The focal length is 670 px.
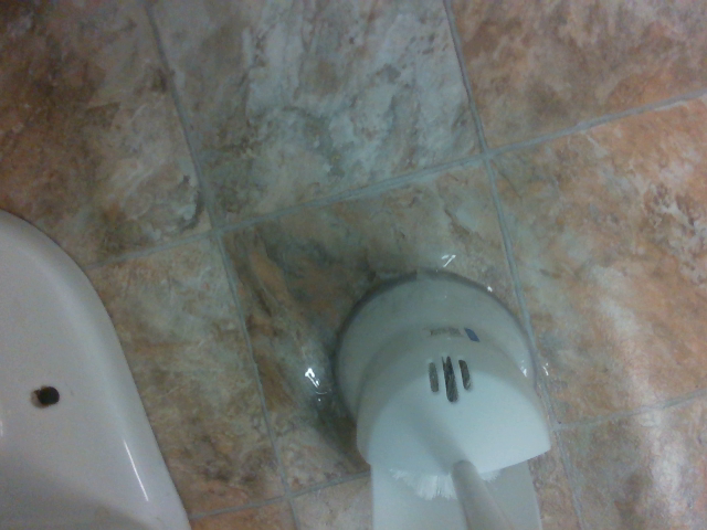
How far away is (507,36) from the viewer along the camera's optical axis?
17.26 inches

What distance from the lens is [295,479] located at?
0.478 m

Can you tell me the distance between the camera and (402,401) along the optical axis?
1.006 feet

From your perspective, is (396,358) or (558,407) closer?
(396,358)

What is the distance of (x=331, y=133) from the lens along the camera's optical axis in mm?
452

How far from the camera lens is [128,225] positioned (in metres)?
0.467

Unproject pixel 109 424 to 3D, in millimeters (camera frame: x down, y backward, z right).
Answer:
(114, -461, -167)

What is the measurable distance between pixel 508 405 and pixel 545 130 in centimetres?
21.4

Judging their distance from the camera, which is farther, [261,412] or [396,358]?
[261,412]

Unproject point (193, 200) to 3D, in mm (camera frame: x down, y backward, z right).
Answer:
(-40, -463, -110)

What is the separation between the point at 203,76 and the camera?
0.452m

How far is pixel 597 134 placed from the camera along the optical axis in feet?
1.453

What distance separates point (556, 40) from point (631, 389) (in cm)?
23.8

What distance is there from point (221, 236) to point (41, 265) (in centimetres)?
12.1

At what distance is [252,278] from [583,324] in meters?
0.229

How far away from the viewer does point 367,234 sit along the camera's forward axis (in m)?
0.460

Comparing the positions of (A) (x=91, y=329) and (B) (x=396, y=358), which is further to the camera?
(A) (x=91, y=329)

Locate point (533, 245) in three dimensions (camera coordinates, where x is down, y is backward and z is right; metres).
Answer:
(-0.009, -0.454, 0.121)

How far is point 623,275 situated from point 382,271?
0.527ft

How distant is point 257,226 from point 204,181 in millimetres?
48

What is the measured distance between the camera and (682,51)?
17.15 inches
